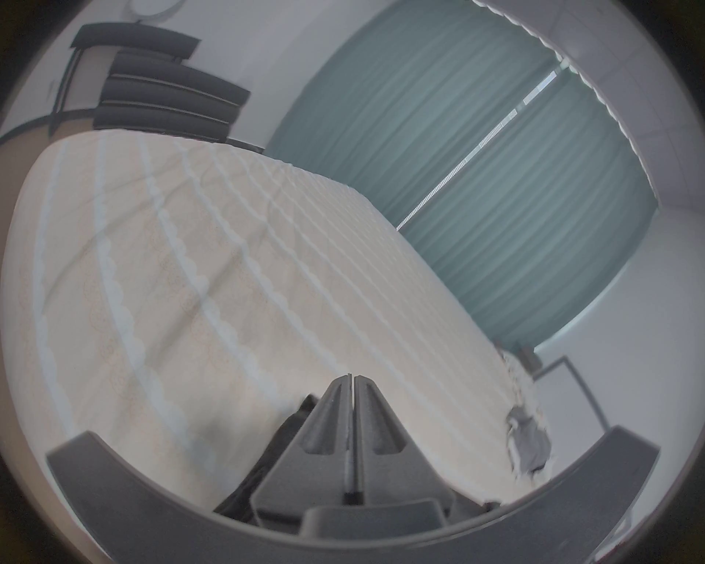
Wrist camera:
Do you think point (242, 317) or point (305, 157) is closer to the camera?
=> point (242, 317)
How far does the camera sit from point (421, 138) (meters)?
=> 1.194
Guess how far point (209, 181) is from the lens. In meters, please.
=> 0.258
how far away is point (187, 331) from the camera in this shot
In meters, please.
=> 0.127
What's the range from the camera to point (469, 125) (meters)?
=> 1.019
What's the z-distance of point (350, 361) from the camera (meters)?
=> 0.235
